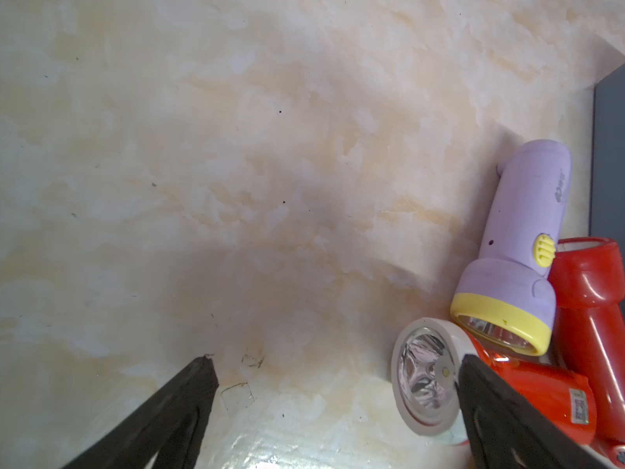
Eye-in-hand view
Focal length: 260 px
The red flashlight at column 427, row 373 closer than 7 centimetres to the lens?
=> no
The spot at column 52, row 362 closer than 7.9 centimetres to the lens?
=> no
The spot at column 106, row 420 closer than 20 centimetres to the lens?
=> yes
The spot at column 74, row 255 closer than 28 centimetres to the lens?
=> yes
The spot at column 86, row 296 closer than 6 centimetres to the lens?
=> no
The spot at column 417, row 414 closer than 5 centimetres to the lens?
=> no
